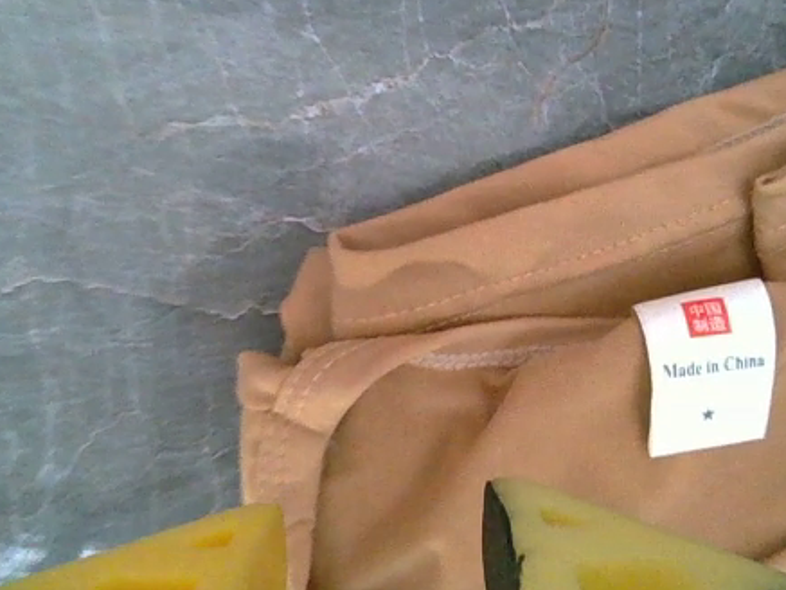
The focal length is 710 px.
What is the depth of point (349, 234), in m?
0.147
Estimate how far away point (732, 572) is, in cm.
6.7
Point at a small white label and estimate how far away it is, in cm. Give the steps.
Pixel: (709, 337)
Endpoints: (702, 290), (718, 445)
Size in the image = √((718 - 702)² + (445 - 290)²) = 156 px
Real size ≈ 3.2 cm
Distance from the camera = focal length · real size / size in the image = 710 · 3.2 / 156 = 14.6 cm
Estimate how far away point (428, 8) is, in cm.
16.1
